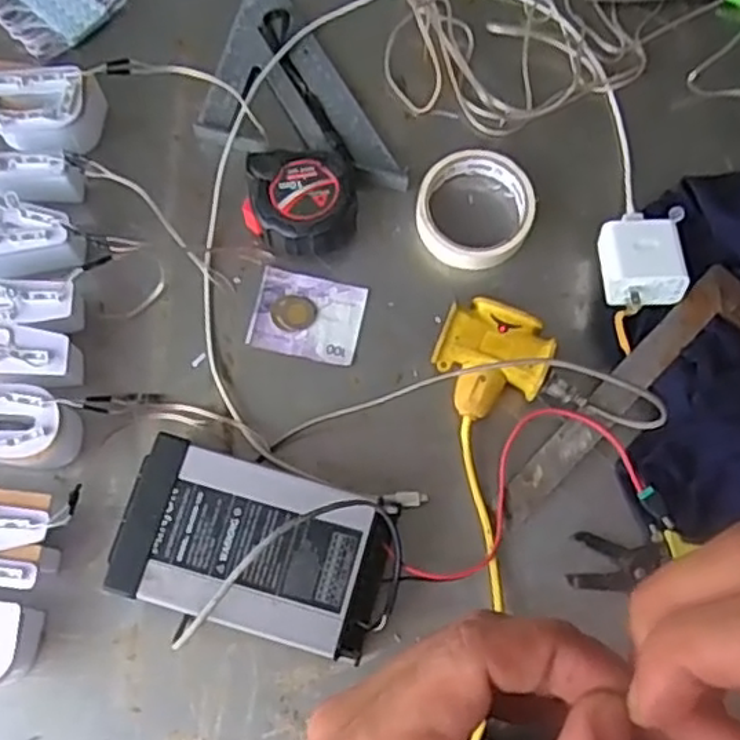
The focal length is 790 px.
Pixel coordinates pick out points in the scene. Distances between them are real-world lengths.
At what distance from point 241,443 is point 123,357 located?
0.400ft

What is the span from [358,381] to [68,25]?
391 mm

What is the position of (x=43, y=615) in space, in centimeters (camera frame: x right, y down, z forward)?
(-23.4, 17.5, 55.3)

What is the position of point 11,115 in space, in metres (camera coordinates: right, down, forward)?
(-0.273, -0.194, 0.609)

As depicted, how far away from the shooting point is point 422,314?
2.033 ft

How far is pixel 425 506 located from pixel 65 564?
0.267m

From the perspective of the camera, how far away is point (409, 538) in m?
0.572

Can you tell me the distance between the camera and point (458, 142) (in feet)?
2.200

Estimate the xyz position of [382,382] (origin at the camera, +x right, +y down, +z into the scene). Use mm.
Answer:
(9, 10, 605)

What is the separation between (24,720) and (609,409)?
467 mm

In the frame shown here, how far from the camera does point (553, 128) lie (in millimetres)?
666

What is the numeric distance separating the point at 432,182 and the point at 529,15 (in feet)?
0.590

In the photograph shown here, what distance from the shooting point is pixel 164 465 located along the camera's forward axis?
0.540 meters

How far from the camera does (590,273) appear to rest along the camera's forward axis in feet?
2.126

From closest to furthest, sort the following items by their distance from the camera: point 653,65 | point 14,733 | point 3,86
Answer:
point 14,733 < point 3,86 < point 653,65

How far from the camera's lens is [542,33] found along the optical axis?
0.684 meters

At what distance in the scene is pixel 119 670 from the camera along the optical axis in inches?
21.47

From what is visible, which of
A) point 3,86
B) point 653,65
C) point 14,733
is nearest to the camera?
point 14,733

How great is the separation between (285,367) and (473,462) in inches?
6.27

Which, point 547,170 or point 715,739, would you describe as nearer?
point 715,739

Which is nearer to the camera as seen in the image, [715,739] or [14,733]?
[715,739]

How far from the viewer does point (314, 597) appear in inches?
20.27

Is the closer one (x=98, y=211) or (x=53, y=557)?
(x=53, y=557)
